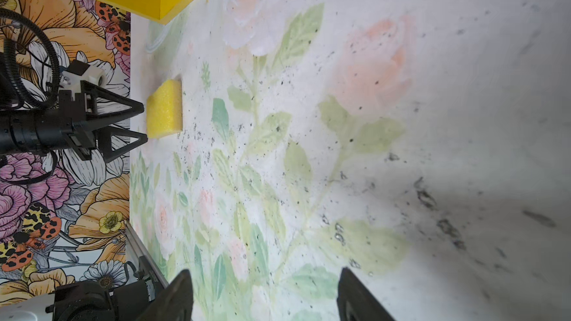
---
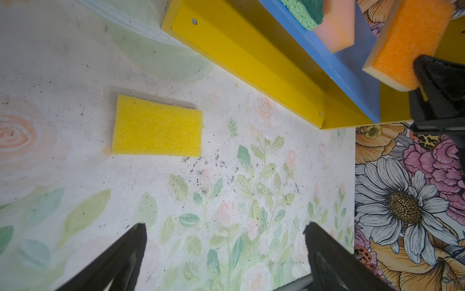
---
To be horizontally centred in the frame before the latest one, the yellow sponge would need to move right.
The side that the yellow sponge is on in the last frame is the left.
